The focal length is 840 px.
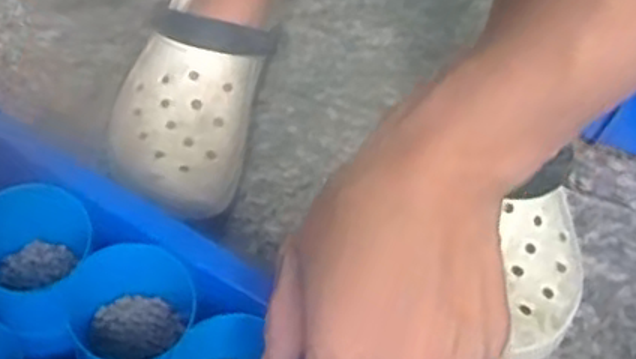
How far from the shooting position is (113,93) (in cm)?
66.7

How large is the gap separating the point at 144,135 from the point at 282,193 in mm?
111

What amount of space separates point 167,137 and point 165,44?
0.254 ft

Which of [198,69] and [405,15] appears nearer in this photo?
[198,69]

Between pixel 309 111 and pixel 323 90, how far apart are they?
0.024 meters

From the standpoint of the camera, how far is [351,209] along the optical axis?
0.305 m

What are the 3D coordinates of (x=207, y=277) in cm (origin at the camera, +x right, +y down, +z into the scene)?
(-5.4, 4.7, 40.5)

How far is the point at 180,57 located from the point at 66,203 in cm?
20.7

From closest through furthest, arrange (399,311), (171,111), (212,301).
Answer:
(399,311)
(212,301)
(171,111)

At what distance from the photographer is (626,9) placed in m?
0.262

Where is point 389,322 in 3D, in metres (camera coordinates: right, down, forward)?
(0.023, 0.048, 0.295)

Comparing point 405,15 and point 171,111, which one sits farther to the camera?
point 405,15

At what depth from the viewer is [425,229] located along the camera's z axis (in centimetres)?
30.1

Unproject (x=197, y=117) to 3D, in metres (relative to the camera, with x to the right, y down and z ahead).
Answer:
(-0.087, -0.044, 0.592)

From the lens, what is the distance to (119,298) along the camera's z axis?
1.459 feet

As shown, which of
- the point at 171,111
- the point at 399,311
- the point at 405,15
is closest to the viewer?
the point at 399,311

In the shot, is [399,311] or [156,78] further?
[156,78]

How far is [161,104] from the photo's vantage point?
598 millimetres

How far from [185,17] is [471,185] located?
1.250 ft

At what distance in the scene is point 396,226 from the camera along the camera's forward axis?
0.986 ft

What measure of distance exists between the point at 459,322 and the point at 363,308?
34 millimetres

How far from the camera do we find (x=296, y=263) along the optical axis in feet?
1.050

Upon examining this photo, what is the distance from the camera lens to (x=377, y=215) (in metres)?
0.302
